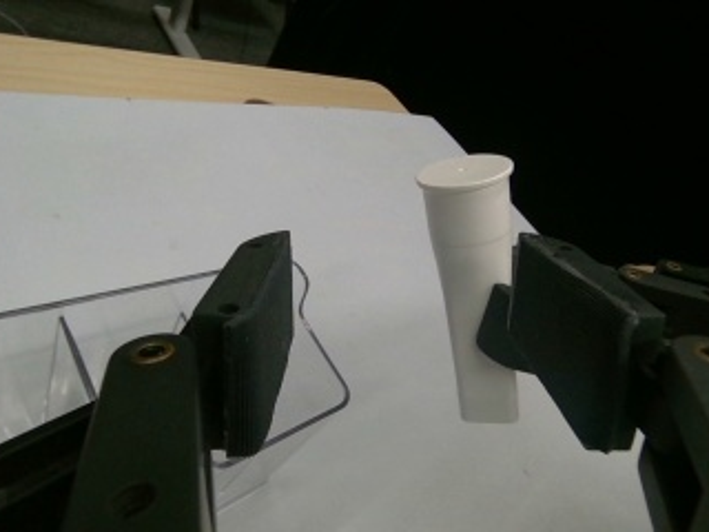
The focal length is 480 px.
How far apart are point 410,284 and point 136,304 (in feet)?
0.845

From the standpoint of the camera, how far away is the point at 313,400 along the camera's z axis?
19.4 centimetres

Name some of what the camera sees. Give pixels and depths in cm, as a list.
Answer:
- tube (470,289): 13.9 cm

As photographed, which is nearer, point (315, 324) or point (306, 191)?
point (315, 324)

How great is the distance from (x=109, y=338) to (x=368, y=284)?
0.737ft

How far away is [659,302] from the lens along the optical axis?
157 millimetres

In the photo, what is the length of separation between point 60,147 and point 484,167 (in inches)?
11.27

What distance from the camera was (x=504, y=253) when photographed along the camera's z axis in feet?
0.447

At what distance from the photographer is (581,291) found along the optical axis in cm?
7.8

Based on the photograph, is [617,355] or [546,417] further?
[546,417]

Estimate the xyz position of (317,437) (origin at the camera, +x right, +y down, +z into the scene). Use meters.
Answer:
(-0.020, 0.094, 0.265)

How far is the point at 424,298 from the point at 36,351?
0.285 meters

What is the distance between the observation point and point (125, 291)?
15.5cm

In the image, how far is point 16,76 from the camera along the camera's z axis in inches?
13.98

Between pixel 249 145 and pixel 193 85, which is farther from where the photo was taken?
pixel 193 85

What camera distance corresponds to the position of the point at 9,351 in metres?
0.139

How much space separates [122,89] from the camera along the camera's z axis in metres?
0.401

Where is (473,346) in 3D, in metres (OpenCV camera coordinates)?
(0.037, 0.025, 0.148)
